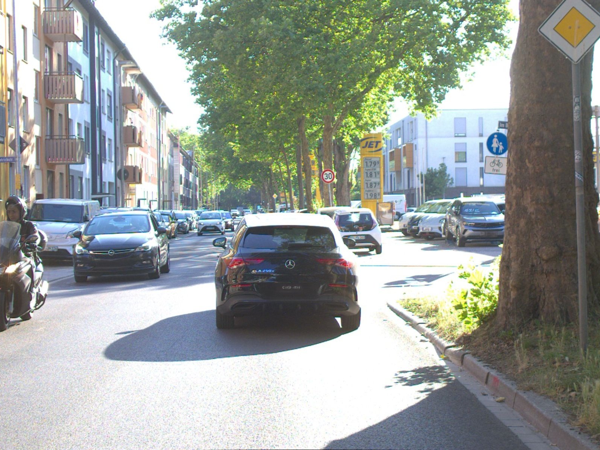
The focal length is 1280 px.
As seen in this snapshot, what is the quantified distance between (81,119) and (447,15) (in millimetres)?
23106

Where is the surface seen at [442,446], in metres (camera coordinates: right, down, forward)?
(0.92, 1.42, 8.33)

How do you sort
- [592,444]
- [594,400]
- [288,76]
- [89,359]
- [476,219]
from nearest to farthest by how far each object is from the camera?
1. [592,444]
2. [594,400]
3. [89,359]
4. [476,219]
5. [288,76]

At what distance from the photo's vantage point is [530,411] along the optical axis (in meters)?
9.61

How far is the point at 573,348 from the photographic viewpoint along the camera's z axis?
1100cm

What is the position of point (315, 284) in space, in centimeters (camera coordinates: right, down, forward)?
(17, 67, 1464)

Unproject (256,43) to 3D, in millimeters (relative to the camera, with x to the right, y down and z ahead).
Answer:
(-1764, -7319, 52240)

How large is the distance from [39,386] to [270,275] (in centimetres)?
397

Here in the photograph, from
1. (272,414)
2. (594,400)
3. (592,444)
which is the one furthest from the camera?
(272,414)

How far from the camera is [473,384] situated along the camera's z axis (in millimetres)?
11314

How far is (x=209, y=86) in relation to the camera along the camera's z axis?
208 ft

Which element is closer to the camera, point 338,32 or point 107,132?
point 338,32

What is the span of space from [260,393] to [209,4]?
144 feet

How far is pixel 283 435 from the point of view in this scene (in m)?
8.57

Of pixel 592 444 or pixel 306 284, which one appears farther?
pixel 306 284

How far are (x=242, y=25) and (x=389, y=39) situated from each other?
23.1ft

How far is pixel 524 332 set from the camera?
1186cm

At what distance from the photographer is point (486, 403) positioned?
1024 centimetres

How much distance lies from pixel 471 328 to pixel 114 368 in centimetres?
408

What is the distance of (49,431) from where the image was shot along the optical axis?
28.8ft

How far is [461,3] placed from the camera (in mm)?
49979

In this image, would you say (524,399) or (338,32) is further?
(338,32)

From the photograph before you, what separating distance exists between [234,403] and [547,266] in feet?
11.7
